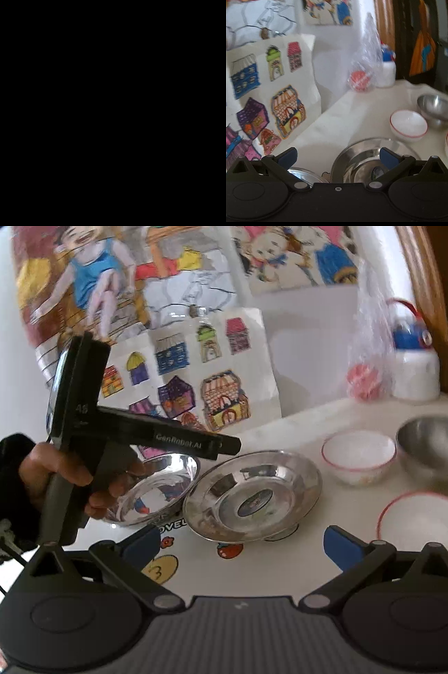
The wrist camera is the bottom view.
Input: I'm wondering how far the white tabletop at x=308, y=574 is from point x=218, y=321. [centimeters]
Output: 40.2 centimeters
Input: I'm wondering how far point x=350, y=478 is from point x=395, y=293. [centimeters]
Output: 49.8 centimeters
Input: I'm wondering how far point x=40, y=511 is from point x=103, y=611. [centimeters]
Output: 21.9 centimeters
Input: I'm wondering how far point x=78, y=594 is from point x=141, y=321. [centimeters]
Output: 43.4 centimeters
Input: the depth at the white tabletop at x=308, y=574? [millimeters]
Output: 194 millimeters
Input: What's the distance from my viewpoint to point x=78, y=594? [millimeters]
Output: 51 millimeters
